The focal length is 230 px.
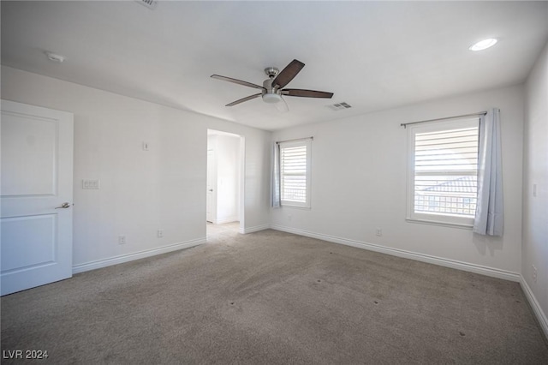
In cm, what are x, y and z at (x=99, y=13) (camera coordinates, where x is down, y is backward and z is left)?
(-130, -178, 134)

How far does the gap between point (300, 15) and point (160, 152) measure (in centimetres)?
312

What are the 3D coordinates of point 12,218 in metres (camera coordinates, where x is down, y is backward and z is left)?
(0.39, -2.57, 2.90)

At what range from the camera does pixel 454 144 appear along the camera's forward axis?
3.45 metres

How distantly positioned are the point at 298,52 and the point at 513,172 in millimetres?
3191

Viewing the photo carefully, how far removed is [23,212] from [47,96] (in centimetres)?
143

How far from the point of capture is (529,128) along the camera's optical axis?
2.68 meters

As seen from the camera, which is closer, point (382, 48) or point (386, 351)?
point (386, 351)

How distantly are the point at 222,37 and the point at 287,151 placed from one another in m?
3.75

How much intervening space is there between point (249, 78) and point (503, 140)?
3.43m

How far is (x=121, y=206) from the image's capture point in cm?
350

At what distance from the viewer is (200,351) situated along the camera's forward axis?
5.73 ft

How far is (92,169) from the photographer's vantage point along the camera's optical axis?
3.23 meters

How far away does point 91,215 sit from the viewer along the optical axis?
3.23 metres

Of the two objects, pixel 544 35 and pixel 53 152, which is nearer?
pixel 544 35

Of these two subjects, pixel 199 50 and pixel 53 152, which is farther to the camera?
pixel 53 152

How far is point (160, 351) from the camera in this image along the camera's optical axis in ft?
5.69

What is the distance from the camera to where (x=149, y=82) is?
9.84 ft

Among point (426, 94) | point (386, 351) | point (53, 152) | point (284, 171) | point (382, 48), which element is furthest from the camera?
point (284, 171)

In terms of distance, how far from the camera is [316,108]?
159 inches

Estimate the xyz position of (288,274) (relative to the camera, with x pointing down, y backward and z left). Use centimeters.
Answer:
(126, -317, -19)

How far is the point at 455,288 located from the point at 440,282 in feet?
0.57

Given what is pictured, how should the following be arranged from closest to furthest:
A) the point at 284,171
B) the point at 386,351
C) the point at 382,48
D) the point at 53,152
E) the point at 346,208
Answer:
1. the point at 386,351
2. the point at 382,48
3. the point at 53,152
4. the point at 346,208
5. the point at 284,171
